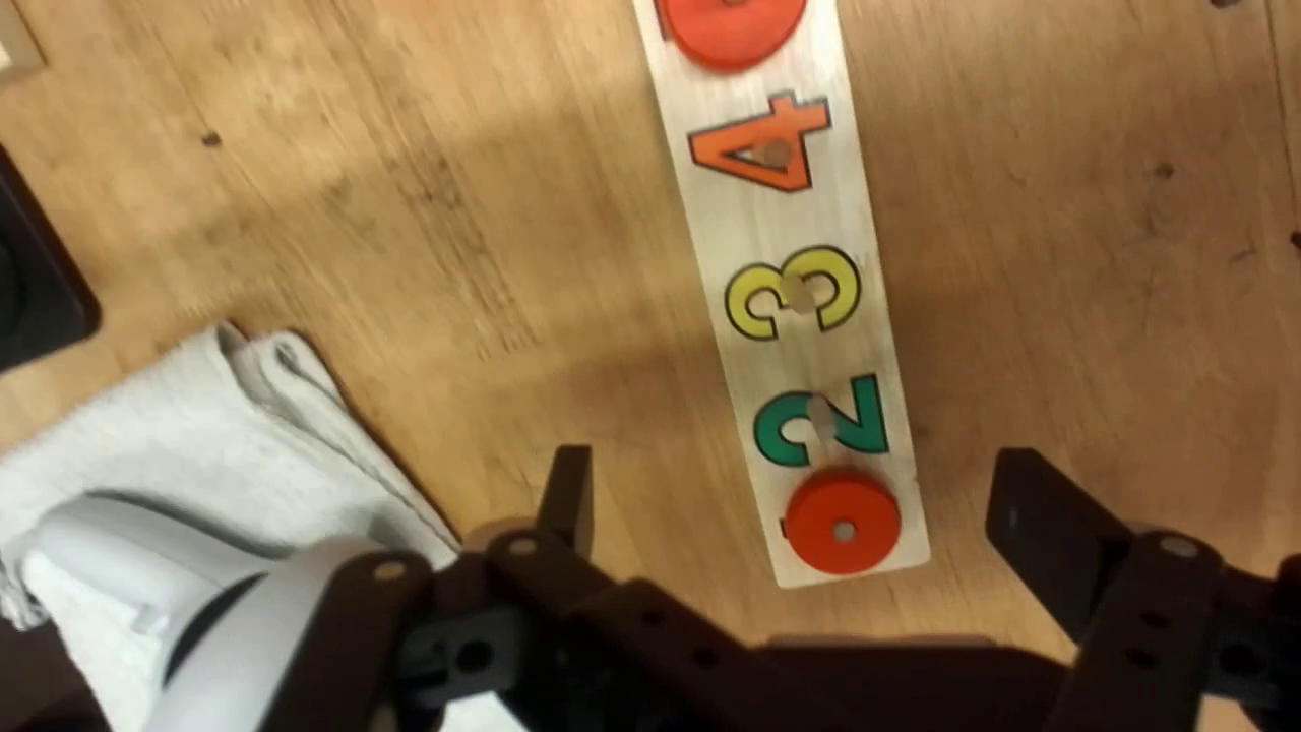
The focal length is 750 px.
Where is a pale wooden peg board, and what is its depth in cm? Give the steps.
Pixel: (701, 229)
Edges: (706, 297), (881, 262)
Apparent size = √((881 - 706)² + (297 - 262)²) = 178 px
Physical size ≈ 5.6 cm
Distance from the camera = focal length × physical size / apparent size = 750 × 5.6 / 178 = 23.6 cm
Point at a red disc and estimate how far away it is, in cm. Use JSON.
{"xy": [844, 544], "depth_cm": 24.9}
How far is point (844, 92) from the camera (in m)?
0.220
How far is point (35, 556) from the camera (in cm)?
28.0
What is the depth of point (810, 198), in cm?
23.0
